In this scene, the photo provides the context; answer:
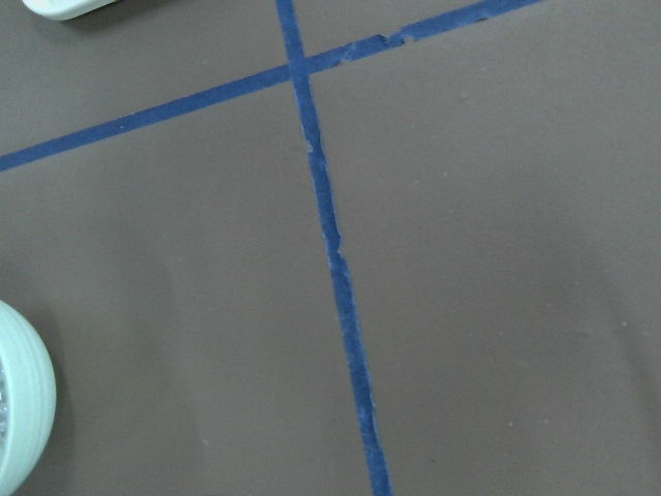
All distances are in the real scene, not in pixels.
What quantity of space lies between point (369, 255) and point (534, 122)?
104 millimetres

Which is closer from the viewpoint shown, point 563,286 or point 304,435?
point 563,286

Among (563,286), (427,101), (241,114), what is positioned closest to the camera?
(563,286)

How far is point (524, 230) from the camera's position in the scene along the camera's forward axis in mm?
232

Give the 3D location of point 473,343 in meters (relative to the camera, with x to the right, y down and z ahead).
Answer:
(0.069, 0.047, 0.233)

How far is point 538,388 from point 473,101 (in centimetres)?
14.3

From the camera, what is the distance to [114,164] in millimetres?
289

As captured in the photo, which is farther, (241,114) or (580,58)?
(241,114)

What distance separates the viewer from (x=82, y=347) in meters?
0.284

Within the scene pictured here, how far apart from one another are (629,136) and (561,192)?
40mm

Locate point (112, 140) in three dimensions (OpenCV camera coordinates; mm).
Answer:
(-134, -65, 291)

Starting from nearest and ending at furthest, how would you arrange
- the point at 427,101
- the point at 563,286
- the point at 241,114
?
the point at 563,286 < the point at 427,101 < the point at 241,114

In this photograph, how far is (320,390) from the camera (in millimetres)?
249

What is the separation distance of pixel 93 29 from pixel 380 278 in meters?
0.239

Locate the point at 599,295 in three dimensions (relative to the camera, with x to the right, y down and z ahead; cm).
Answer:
(12.4, 2.3, 22.2)

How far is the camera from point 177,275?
0.897 ft

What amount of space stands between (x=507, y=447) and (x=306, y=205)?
15.6 cm

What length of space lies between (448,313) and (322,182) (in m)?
0.095

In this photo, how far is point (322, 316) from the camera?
251 mm

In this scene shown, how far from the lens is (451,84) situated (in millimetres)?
245

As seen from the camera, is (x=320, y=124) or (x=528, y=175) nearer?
(x=528, y=175)

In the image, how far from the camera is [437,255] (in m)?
0.240

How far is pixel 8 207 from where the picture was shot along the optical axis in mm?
305
